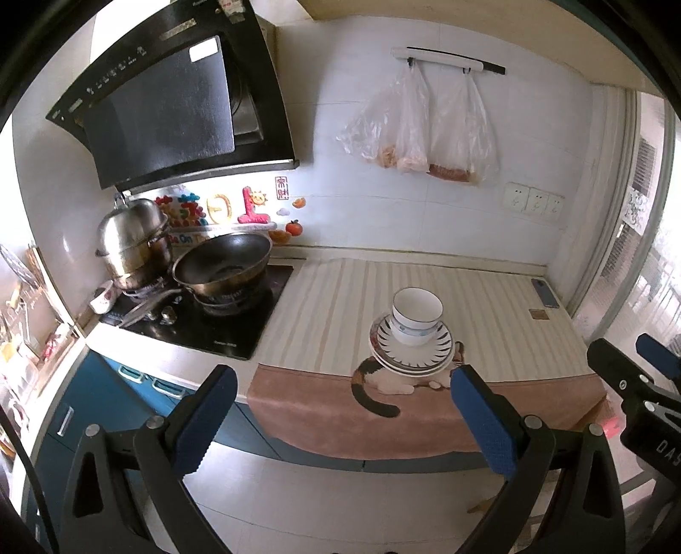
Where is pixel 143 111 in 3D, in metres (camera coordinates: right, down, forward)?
(-0.525, -0.487, 0.446)

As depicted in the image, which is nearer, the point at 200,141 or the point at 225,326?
the point at 200,141

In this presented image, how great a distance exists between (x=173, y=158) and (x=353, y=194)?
55.1 centimetres

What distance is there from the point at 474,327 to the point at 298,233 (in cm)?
65.6

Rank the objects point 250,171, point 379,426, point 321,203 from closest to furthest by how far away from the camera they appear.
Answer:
point 379,426 < point 250,171 < point 321,203

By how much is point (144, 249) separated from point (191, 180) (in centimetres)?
27.7

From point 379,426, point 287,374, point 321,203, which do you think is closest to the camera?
point 379,426

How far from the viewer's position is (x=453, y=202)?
73.2 cm

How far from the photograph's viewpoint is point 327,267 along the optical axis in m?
0.903

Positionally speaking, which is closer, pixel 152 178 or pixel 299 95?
pixel 299 95

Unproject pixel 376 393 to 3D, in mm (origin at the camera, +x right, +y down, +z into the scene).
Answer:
(87, 223, 538)

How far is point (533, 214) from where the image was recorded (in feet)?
2.211

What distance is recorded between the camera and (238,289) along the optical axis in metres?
0.685

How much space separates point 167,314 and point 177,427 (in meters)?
0.793

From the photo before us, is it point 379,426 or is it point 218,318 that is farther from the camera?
point 218,318

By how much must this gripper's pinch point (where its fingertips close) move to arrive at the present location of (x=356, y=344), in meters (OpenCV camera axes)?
(0.050, 0.099, 0.513)

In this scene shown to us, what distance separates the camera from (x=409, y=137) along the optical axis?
0.569m

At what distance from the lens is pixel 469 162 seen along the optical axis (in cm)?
56.7

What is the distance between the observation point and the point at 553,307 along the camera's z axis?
69.6 cm

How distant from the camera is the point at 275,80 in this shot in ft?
1.483

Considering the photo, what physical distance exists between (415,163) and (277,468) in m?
1.287

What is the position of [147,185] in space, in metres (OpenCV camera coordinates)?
(-0.712, -0.396, 0.752)

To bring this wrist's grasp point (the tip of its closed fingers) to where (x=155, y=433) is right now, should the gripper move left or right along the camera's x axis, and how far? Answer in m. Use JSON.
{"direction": "left", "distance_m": 0.057}

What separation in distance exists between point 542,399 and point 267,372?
2.233 ft

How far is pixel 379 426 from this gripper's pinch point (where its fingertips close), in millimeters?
445

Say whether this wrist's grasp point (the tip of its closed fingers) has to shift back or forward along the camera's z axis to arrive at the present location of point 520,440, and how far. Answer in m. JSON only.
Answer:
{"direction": "back", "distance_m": 0.055}

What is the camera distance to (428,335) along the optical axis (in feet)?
1.790
